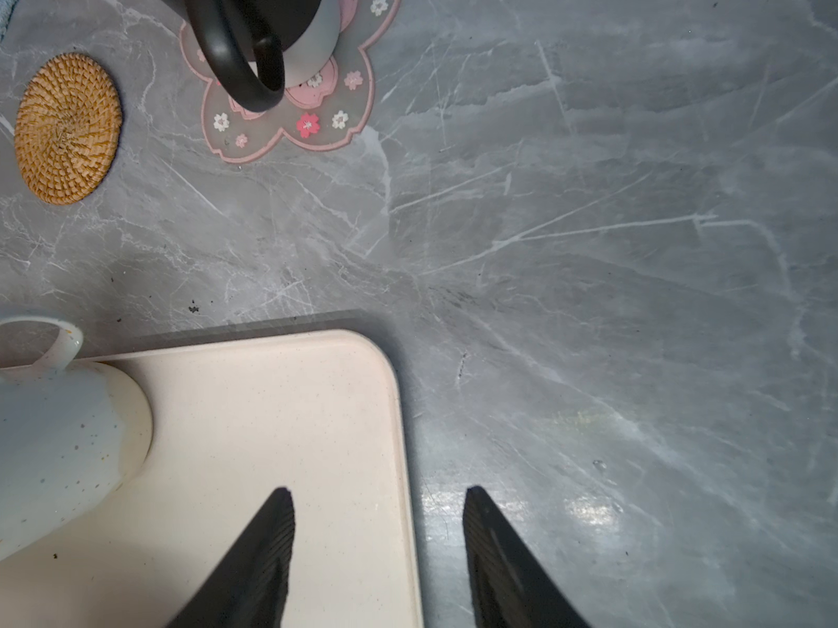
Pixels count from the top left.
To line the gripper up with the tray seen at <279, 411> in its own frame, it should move 6 centimeters to the left and 7 centimeters down.
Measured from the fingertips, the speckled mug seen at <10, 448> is 18 centimeters away.
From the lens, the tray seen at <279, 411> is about 22 centimeters away.
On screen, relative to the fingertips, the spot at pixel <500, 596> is lower.
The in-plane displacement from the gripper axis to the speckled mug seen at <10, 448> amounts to 17 centimeters to the left and 4 centimeters down.
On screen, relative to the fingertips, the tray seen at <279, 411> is higher.
